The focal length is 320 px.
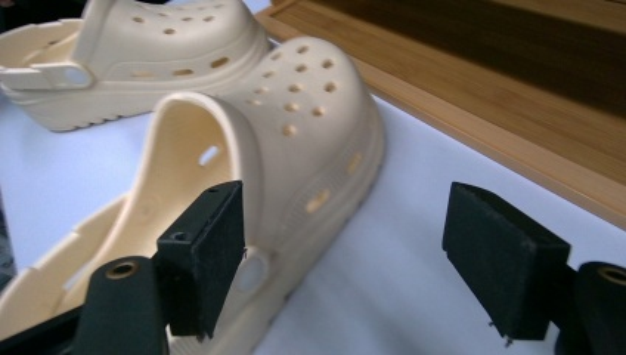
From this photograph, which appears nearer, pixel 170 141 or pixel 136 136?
pixel 170 141

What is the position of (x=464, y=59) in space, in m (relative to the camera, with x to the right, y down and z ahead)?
(0.130, -0.100, 0.273)

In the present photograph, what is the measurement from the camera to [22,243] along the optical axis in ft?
0.850

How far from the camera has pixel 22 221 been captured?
27.4 centimetres

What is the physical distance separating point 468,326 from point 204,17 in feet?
0.990

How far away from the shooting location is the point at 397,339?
0.165 meters

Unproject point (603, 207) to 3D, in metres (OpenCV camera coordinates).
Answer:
(0.161, 0.017, 0.177)

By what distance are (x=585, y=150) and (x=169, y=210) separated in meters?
0.263

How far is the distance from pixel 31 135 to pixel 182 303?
406 mm

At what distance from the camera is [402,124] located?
0.251 metres

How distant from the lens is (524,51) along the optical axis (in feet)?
0.871

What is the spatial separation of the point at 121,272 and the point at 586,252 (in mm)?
215

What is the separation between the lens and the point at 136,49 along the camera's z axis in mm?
277

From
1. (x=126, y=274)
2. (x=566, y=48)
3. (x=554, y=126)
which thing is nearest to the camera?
(x=126, y=274)

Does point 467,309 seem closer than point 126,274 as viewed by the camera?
No

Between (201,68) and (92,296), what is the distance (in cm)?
27.7

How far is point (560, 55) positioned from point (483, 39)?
6.0cm

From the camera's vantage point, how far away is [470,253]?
0.281 feet

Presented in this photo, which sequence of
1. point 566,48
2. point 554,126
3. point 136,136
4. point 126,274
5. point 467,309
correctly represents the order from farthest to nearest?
point 136,136
point 566,48
point 554,126
point 467,309
point 126,274

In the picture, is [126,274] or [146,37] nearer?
[126,274]

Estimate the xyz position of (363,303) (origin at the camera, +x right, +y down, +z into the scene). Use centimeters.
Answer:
(2.9, 7.1, 17.9)

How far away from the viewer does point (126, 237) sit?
7.14 inches

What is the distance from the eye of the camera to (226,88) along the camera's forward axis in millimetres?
314
